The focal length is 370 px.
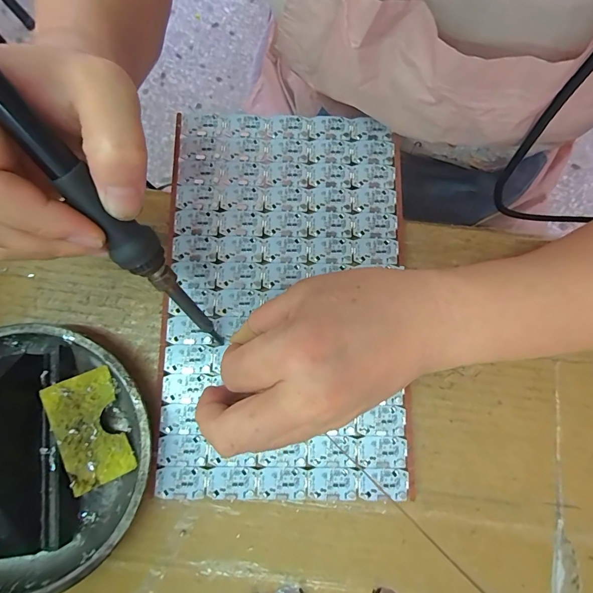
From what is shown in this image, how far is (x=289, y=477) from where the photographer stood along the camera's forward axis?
22.1 cm

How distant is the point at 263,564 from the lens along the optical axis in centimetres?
21.7

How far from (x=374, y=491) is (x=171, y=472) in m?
0.121

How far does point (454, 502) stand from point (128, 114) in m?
0.268

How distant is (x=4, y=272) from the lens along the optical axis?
247 millimetres

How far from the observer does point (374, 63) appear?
0.689 ft

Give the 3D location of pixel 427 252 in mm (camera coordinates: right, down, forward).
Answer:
(90, -30, 255)

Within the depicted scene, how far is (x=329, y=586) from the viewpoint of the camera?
0.707ft

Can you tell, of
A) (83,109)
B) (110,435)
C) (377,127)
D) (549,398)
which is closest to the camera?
(83,109)

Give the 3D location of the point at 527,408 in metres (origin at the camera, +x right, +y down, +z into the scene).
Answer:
(0.147, 0.071, 0.236)

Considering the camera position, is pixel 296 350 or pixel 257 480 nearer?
pixel 296 350

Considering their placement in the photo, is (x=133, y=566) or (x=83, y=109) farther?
(x=133, y=566)

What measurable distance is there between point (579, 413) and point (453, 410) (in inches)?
3.22

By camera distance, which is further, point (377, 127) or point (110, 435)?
point (377, 127)

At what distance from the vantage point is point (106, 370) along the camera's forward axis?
8.65 inches

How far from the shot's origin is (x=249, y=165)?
0.848ft

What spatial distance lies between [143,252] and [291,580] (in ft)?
0.665

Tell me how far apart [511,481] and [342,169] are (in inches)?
8.94

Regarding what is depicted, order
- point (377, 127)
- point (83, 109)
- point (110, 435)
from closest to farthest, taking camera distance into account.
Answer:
point (83, 109) < point (110, 435) < point (377, 127)

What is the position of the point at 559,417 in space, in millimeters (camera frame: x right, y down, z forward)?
(167, 77, 236)

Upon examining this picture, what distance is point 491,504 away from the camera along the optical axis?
0.745 ft

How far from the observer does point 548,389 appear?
9.37 inches

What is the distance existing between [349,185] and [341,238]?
0.127 ft
